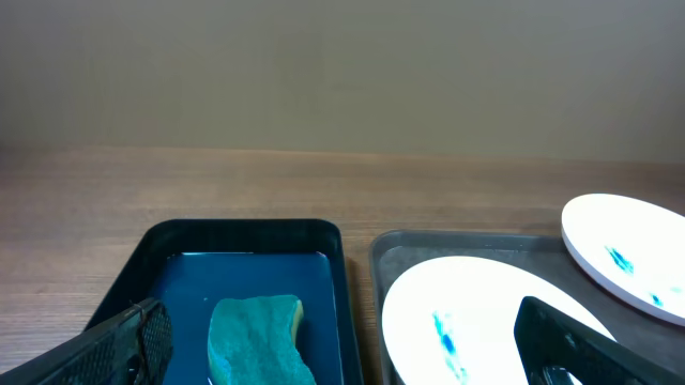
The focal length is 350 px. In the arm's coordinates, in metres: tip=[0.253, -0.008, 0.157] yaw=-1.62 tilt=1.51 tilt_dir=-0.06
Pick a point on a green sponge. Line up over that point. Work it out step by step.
Green sponge: at (255, 358)
Spot straight below the gripper: below the image
Gap right in the image ≈ -0.048 m
Gap up in the image ≈ 0.080 m
Image right, in the arm's axes = (cos(yaw), sin(yaw)) = (cos(-1.62), sin(-1.62)) = (-0.049, -0.999)
Image up, in the arm's axes = (-sin(yaw), cos(yaw)) = (0.999, -0.049)
Move = gap right × image right + gap up × image up = -0.048 × (-0.049, -0.999) + 0.080 × (0.999, -0.049) = (0.082, 0.044) m
Target = tip + move = (0.253, -0.008) + (0.082, 0.044) = (0.335, 0.036) m
Distance to move = √(0.082² + 0.044²) = 0.093 m
Lined up before moving (within 0.02 m)? 0.093 ≥ 0.02, so no
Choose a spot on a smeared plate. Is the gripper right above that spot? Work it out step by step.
Smeared plate: at (453, 299)
Spot straight below the gripper: below the image
Gap right in the image ≈ 0.116 m
Gap up in the image ≈ 0.167 m
Image right, in the arm's axes = (cos(yaw), sin(yaw)) = (cos(-1.62), sin(-1.62)) = (-0.049, -0.999)
Image up, in the arm's axes = (-sin(yaw), cos(yaw)) = (0.999, -0.049)
Move = gap right × image right + gap up × image up = 0.116 × (-0.049, -0.999) + 0.167 × (0.999, -0.049) = (0.161, -0.124) m
Target = tip + move = (0.253, -0.008) + (0.161, -0.124) = (0.414, -0.132) m
Distance to move = √(0.161² + (-0.124)²) = 0.203 m
Lined up (within 0.02 m)? 0.203 ≥ 0.02, so no
